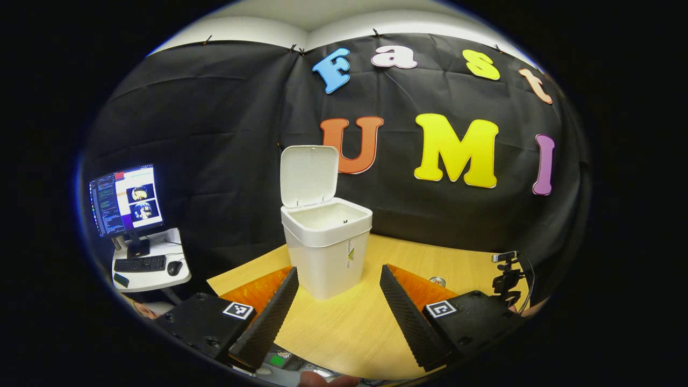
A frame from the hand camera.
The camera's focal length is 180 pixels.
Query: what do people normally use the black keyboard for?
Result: typing on a computer
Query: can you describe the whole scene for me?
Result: a white container with its lid open sits on a light wooden table, with two gripper jaws reaching in from the bottom. behind it is a black cloth backdrop with colourful letters on it. off to the left there's a lit monitor with a keyboard and mouse on a small white stand.
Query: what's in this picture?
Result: a fisheye view of a gripper in front of an open white container on a wooden table, with colourful letters on a black curtain behind.
Query: Which is at less depth: the bin at pixel (325, 250) or the spot at pixel (479, 257)?
Result: the bin at pixel (325, 250)
